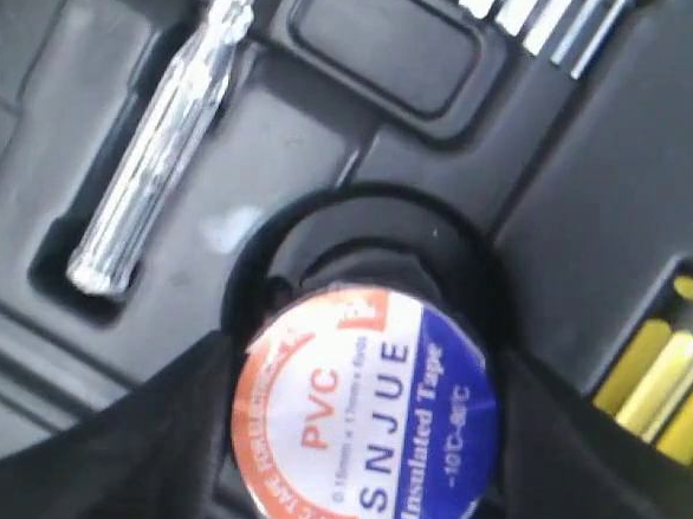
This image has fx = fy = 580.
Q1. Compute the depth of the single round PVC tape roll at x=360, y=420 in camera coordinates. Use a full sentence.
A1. The range from the camera to the single round PVC tape roll at x=360, y=420 is 0.107 meters.

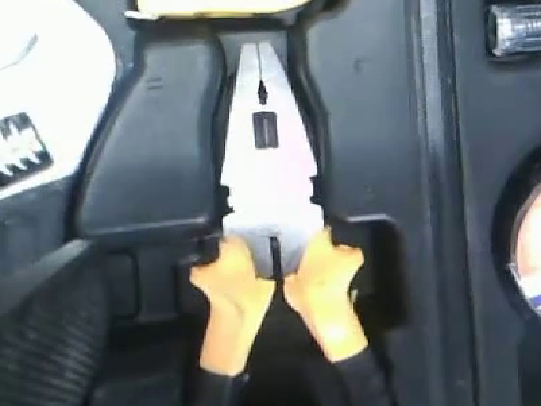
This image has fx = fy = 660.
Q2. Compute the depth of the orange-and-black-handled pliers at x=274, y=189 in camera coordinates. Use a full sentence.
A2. The range from the camera to the orange-and-black-handled pliers at x=274, y=189 is 0.181 meters.

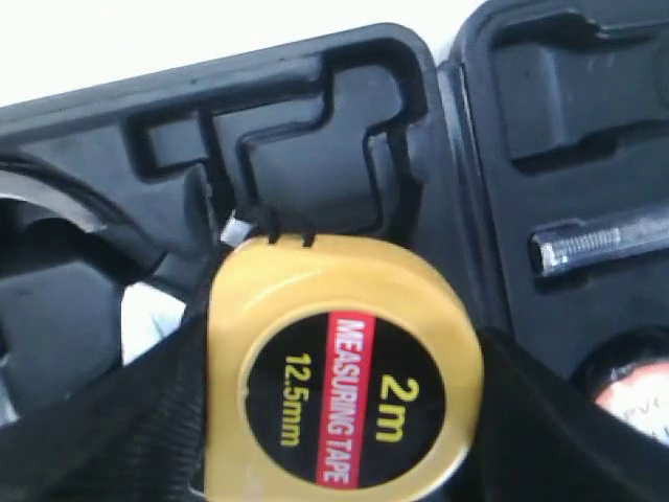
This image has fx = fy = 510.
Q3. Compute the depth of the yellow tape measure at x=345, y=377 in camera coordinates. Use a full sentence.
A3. The range from the camera to the yellow tape measure at x=345, y=377 is 0.104 meters.

